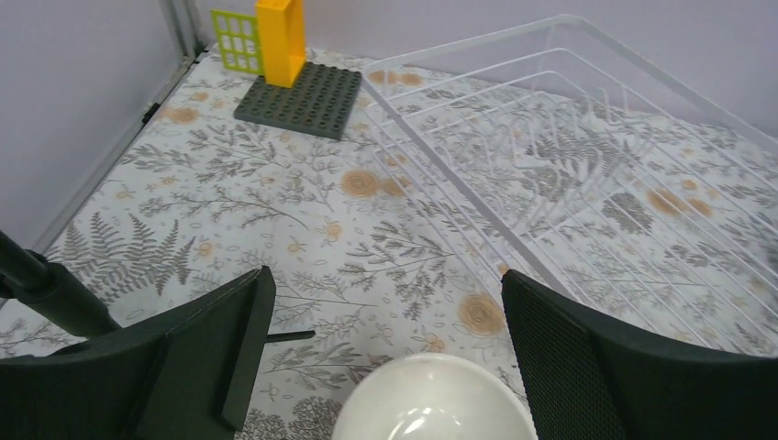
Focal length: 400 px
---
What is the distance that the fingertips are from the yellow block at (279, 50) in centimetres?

Distance from the fingertips to the yellow block at (279, 50): 39.2 centimeters.

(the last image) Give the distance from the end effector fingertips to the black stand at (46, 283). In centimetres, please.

Distance from the fingertips to the black stand at (46, 283): 14.0 centimeters.

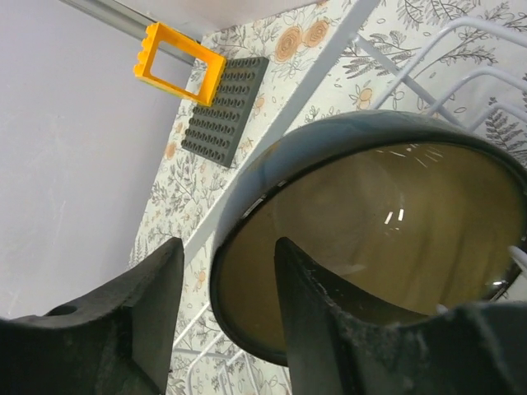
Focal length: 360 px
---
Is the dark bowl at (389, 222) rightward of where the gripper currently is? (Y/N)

Y

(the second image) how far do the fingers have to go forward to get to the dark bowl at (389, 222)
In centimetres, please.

The along-axis distance from the fingertips to the dark bowl at (389, 222) works out to 1.6 centimeters.

